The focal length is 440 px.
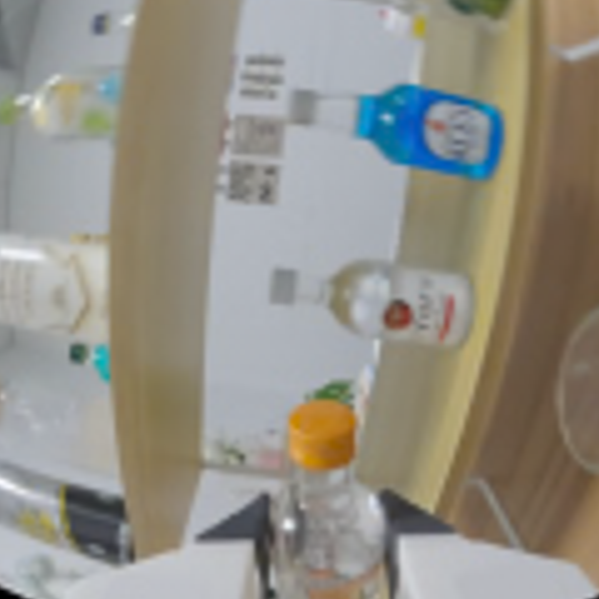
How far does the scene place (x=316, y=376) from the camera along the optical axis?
7.128 feet

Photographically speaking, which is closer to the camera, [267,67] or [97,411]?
[97,411]

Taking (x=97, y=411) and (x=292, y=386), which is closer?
(x=97, y=411)

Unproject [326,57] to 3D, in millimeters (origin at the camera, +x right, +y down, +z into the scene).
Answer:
(121, -1108, 1777)

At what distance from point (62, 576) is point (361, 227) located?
181.0cm

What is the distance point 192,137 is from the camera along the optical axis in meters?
0.244

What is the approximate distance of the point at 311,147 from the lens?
1891 mm

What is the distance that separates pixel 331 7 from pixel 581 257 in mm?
1924

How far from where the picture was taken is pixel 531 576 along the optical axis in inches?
2.53

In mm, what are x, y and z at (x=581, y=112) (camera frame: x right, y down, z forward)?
(263, -174, 316)

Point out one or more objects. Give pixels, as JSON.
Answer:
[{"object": "small orange-capped bottle", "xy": [326, 531]}]

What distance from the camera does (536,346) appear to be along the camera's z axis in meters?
0.386

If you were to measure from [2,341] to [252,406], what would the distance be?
150.6 centimetres

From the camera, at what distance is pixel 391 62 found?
1777 millimetres

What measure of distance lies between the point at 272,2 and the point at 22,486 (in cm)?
211.4

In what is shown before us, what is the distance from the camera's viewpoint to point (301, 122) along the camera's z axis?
189 mm

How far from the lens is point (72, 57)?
176.2 cm

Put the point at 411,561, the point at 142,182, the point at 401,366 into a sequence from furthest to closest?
the point at 401,366, the point at 142,182, the point at 411,561
